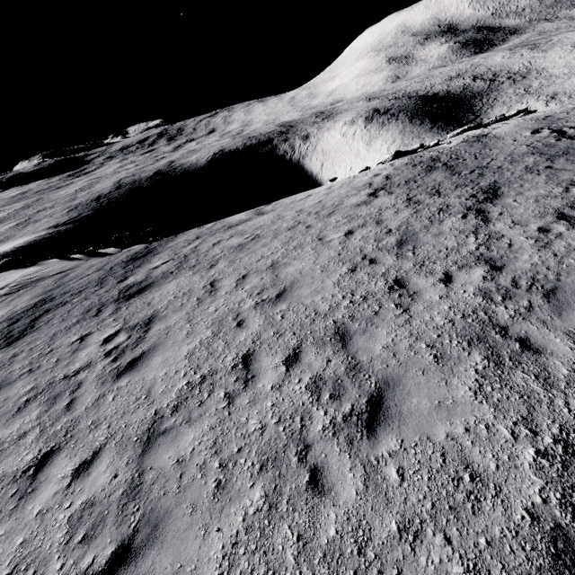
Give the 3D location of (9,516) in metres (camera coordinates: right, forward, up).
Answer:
(-4.48, 4.63, -3.68)

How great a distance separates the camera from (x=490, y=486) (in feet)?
11.3

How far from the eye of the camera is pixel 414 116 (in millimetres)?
72250

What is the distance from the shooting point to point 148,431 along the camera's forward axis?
5320 millimetres

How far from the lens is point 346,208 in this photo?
12.3 meters

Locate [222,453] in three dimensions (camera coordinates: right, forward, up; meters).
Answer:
(-1.05, 4.62, -2.66)

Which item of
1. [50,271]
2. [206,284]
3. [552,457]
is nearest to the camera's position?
[552,457]

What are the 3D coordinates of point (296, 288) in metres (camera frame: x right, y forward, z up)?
(0.24, 8.06, -0.04)

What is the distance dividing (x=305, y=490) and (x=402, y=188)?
40.2ft

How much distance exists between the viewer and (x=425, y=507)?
135 inches

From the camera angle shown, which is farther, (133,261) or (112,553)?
(133,261)

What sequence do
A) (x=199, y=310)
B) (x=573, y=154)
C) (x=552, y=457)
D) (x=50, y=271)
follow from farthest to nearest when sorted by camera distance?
(x=50, y=271)
(x=573, y=154)
(x=199, y=310)
(x=552, y=457)

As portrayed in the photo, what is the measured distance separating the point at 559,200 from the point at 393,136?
72.9 metres

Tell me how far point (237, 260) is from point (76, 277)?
342 inches

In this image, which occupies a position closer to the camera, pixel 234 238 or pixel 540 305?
pixel 540 305

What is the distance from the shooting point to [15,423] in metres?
6.36

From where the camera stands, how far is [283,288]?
27.0 ft

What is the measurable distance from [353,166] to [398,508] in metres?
79.0

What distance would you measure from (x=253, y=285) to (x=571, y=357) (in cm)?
708

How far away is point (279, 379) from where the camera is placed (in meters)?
5.57

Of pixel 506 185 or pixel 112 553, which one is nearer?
pixel 112 553

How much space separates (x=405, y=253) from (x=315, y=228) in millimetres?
4094

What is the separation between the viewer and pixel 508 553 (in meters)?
2.97
